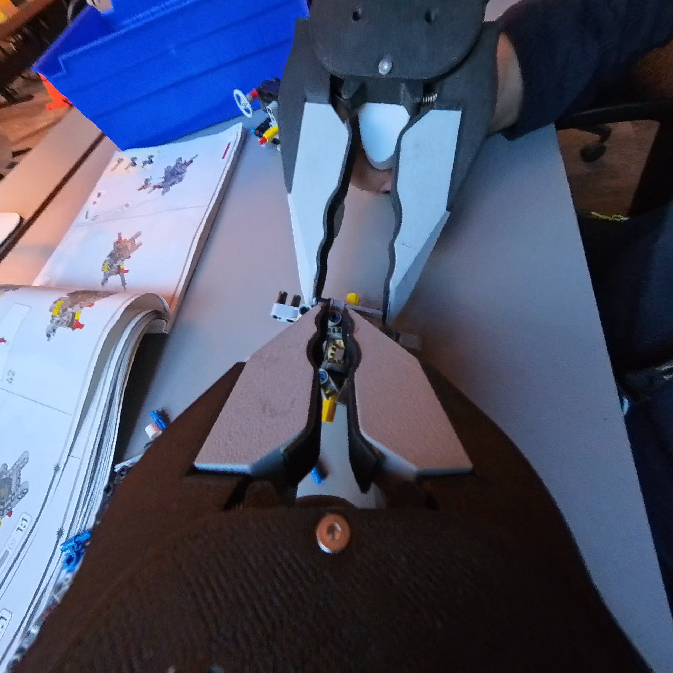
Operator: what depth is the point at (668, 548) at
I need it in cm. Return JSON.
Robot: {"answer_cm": 15.9}
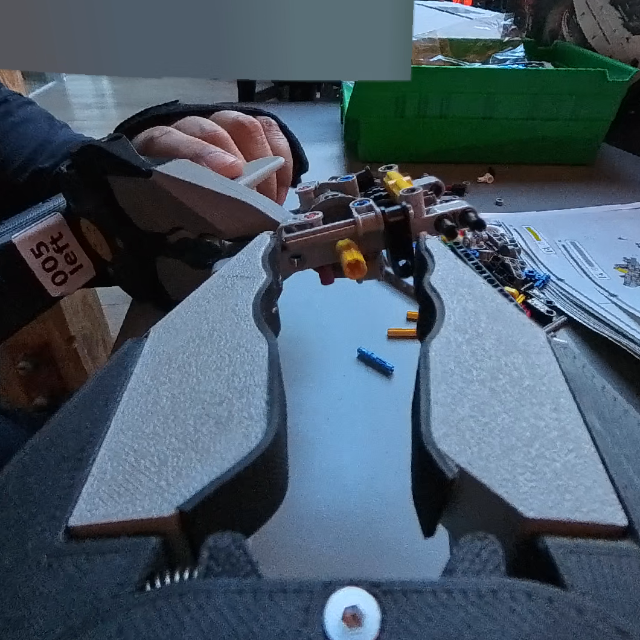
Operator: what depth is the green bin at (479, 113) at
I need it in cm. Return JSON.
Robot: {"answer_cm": 48.1}
